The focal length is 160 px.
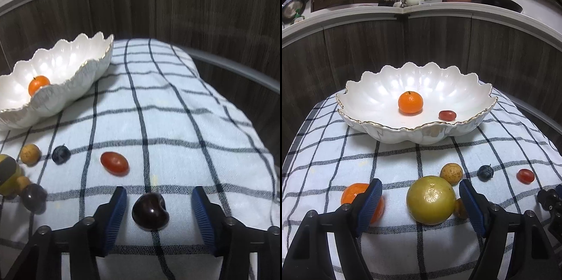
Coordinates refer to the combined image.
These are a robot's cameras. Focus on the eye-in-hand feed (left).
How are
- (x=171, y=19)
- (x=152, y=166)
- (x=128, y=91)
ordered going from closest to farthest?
(x=152, y=166), (x=128, y=91), (x=171, y=19)

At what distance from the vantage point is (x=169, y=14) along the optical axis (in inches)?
16.19

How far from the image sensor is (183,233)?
10.4cm

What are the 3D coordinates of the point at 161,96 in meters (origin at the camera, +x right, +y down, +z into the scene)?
(0.028, -0.058, 0.212)

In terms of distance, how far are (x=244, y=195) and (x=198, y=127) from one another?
0.292ft

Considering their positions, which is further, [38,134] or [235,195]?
[38,134]

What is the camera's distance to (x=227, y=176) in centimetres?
11.8

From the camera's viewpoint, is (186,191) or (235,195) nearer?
(235,195)

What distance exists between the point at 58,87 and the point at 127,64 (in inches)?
6.81

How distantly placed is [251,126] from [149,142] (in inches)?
5.22

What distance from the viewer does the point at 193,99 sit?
19.8cm

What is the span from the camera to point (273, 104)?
1.253 feet

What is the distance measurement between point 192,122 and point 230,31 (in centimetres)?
39.0

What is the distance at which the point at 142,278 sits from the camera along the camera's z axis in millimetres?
86

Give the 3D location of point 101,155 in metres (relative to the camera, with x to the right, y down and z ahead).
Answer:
(-0.037, 0.015, 0.152)

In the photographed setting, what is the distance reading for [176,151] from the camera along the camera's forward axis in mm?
155

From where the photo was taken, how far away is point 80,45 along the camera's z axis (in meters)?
0.310
